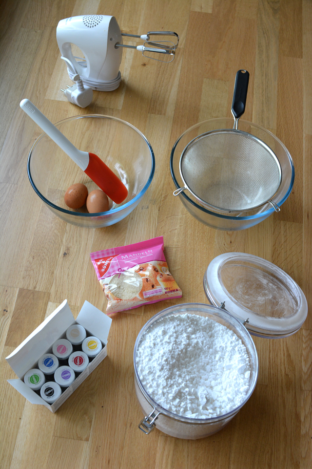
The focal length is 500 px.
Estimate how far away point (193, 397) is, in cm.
79.0
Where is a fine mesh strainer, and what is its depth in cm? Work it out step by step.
Position in the image: (231, 164)
Opposite edges: (228, 211), (240, 70)
Apparent size = sqrt((240 - 228)**2 + (211 - 70)**2) = 142 px
Real size ~ 28.1 cm
Distance = focal length * real size / apparent size = 500 * 28.1 / 142 = 98.9 cm
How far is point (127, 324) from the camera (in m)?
0.925
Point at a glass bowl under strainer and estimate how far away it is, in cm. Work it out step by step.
Position in the image: (242, 216)
Opposite edges: (170, 160), (291, 190)
Apparent size = sqrt((291 - 170)**2 + (190 - 160)**2) = 125 px
Real size ~ 23.7 cm
Distance = focal length * real size / apparent size = 500 * 23.7 / 125 = 94.8 cm
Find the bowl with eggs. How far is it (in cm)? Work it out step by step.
Position in the image: (77, 182)
Opposite edges: (33, 187), (152, 150)
Apparent size = sqrt((152 - 33)**2 + (187 - 150)**2) = 125 px
Real size ~ 24.8 cm
Distance = focal length * real size / apparent size = 500 * 24.8 / 125 = 99.2 cm
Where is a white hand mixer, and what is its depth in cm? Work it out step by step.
Position in the image: (103, 50)
Opposite edges: (60, 50), (175, 48)
Apparent size = sqrt((175 - 60)**2 + (50 - 48)**2) = 115 px
Real size ~ 23.8 cm
Distance = focal length * real size / apparent size = 500 * 23.8 / 115 = 103.5 cm
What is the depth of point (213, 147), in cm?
100.8
